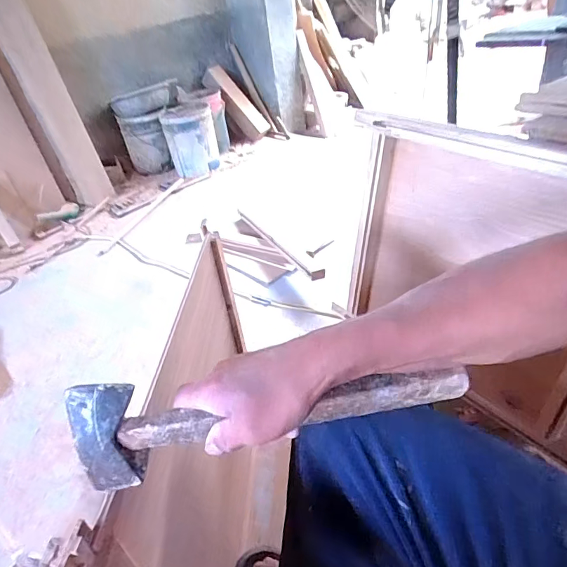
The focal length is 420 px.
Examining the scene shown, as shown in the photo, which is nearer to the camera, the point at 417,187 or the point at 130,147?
the point at 417,187

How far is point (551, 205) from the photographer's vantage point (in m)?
0.727

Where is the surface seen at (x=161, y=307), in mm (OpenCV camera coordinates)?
(-423, 84, 1456)

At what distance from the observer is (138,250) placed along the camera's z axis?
1839mm

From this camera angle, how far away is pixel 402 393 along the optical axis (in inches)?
13.65

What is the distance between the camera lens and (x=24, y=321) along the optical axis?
1.513 metres

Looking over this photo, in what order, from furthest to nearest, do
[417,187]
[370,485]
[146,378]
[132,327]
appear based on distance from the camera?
[132,327] → [146,378] → [417,187] → [370,485]

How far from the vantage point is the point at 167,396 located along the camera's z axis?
2.468 ft

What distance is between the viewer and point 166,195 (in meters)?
2.204

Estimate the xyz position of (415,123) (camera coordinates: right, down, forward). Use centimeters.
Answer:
(26.2, -31.7, 83.6)

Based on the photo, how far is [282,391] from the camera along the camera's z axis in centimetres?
30.8

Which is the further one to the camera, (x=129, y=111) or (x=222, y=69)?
(x=222, y=69)

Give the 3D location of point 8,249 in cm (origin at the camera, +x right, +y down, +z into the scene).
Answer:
(-128.9, -15.9, 197.2)

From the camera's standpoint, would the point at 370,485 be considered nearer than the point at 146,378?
Yes

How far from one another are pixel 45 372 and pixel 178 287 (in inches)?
19.53

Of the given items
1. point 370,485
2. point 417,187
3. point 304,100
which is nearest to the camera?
point 370,485

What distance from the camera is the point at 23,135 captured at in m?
2.029

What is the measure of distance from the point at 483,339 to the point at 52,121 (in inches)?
90.62

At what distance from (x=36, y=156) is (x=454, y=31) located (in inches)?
75.73

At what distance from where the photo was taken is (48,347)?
54.67 inches

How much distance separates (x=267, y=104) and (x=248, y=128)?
0.690 ft

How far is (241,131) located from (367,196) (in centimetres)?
178.7

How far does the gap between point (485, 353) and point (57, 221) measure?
2218 millimetres
